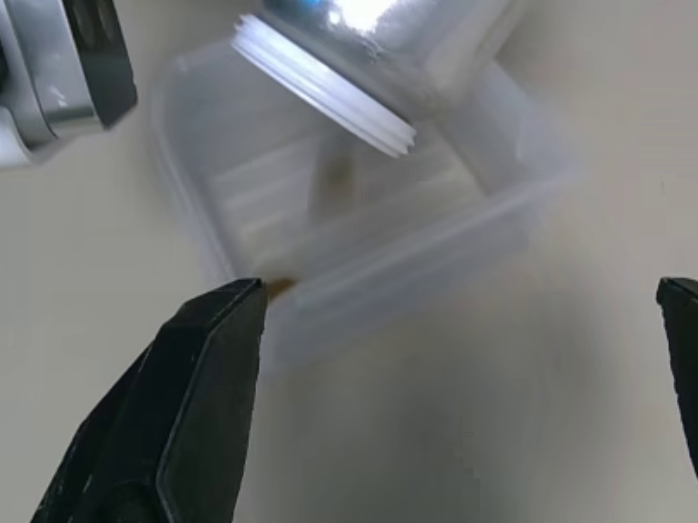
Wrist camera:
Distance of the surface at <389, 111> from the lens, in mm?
143 millimeters
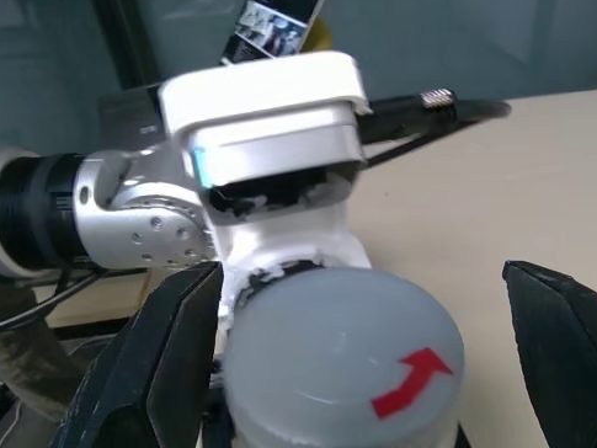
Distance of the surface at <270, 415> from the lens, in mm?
89 millimeters
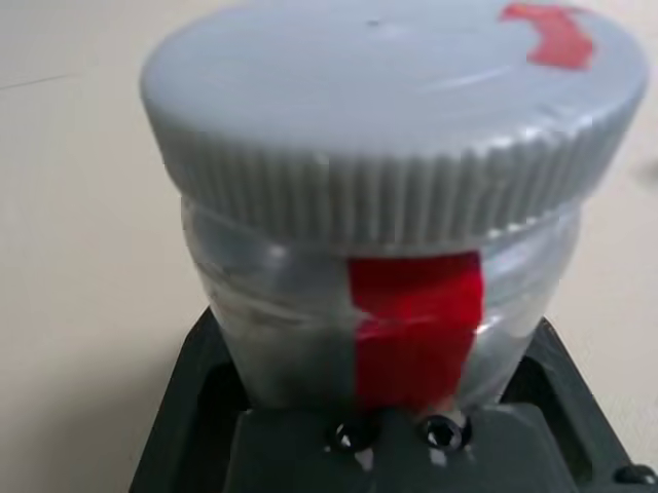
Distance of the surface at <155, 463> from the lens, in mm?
67 millimeters
